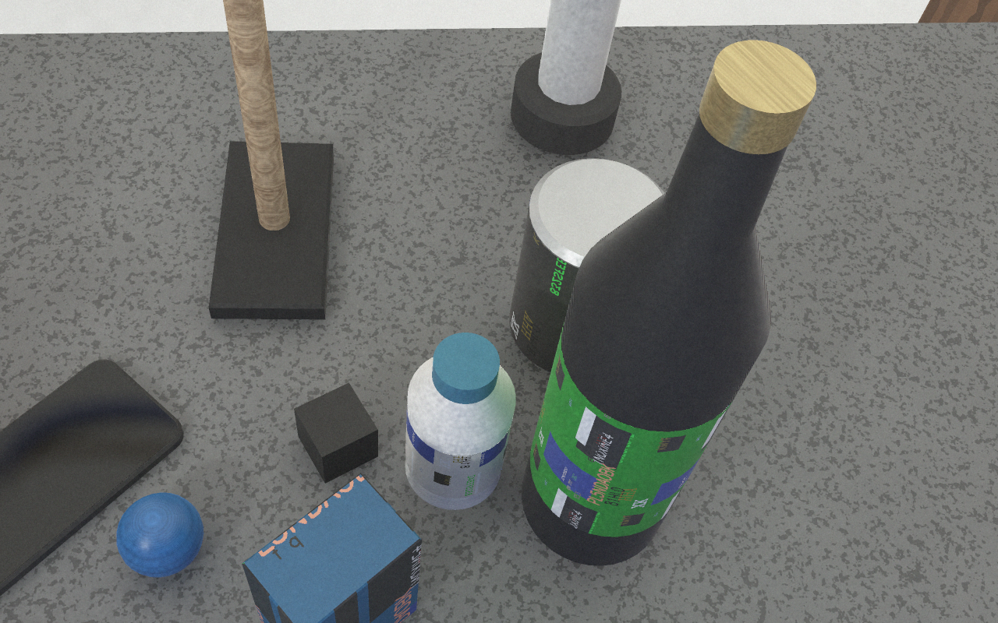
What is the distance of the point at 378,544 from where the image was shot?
1.388 ft

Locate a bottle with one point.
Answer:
(665, 322)

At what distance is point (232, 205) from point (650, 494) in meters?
0.31

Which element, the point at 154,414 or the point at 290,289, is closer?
the point at 154,414

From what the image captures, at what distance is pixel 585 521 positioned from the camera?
483 mm

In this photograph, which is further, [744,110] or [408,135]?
[408,135]

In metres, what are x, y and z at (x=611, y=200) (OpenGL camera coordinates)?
(0.057, 0.056, -0.518)

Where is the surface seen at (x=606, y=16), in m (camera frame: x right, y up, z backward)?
(0.063, 0.173, -0.604)

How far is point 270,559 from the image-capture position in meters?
0.41

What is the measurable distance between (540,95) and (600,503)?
301 millimetres

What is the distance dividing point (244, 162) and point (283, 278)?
92mm

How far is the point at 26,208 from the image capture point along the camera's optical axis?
617 millimetres

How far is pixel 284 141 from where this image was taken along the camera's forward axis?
0.67 m

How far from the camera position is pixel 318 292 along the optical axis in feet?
1.92

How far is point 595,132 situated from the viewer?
0.67 m

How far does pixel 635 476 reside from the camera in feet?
1.43

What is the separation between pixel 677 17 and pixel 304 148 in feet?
4.75
